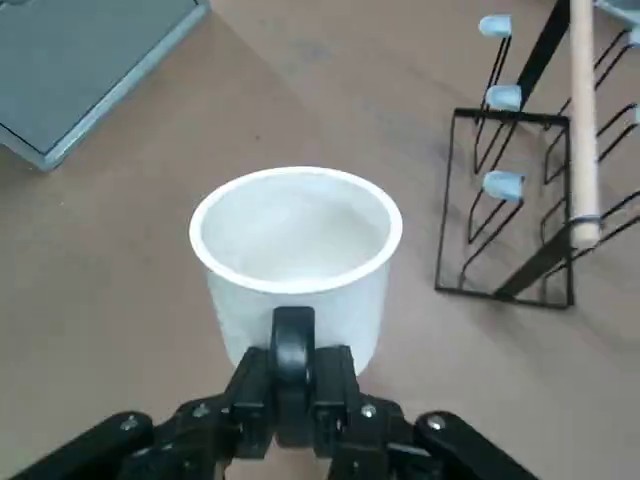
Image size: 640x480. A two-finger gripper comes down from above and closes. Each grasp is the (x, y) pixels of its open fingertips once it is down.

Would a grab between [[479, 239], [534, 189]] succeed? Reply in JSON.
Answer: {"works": false, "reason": "blocked"}

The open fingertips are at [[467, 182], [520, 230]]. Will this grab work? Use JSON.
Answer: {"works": true}

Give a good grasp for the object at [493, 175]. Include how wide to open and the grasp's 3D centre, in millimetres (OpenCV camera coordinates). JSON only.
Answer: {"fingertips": [[474, 186], [516, 224]], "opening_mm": 42, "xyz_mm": [128, -29, 288]}

